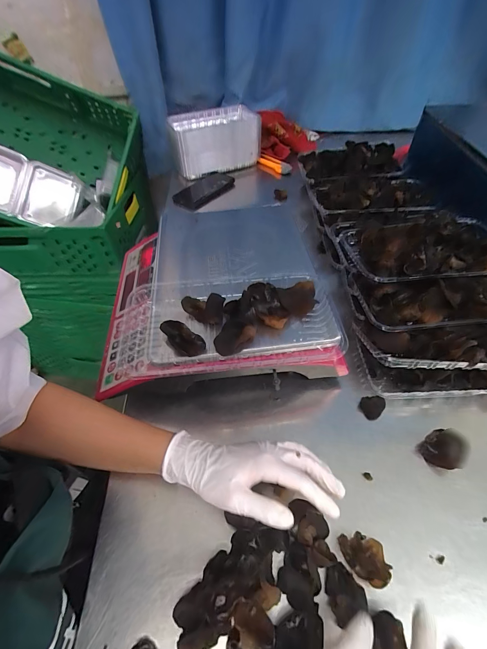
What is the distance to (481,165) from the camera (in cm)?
49.9

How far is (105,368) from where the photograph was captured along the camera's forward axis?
15.96 inches

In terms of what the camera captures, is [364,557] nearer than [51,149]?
Yes

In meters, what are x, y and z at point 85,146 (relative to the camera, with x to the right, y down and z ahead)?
(-0.562, -0.633, 1.071)

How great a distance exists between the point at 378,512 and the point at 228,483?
0.170 m

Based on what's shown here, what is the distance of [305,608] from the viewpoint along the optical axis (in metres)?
0.262

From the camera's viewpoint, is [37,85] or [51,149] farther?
[51,149]

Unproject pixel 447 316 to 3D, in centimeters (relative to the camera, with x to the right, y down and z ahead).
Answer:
(26.5, -1.0, 39.2)

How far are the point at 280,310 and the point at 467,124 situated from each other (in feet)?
2.506

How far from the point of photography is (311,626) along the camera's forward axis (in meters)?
0.252

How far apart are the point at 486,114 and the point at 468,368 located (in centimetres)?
67.6

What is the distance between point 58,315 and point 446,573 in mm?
1190

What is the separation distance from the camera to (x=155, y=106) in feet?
3.302

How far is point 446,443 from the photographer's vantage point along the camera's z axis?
1.123ft

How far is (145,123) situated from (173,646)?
133.3 centimetres

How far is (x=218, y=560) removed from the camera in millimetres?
284

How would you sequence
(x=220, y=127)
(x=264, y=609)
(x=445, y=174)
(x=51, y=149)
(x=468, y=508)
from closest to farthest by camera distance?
1. (x=264, y=609)
2. (x=468, y=508)
3. (x=445, y=174)
4. (x=220, y=127)
5. (x=51, y=149)

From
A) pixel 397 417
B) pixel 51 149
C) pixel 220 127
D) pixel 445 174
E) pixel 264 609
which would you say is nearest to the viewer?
pixel 264 609

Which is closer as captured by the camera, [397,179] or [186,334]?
[186,334]

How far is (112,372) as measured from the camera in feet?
1.289

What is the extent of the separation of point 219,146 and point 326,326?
0.750 metres

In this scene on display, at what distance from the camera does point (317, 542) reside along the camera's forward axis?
0.295 m

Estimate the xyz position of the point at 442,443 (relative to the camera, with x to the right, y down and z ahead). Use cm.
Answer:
(22.7, 13.6, 34.5)
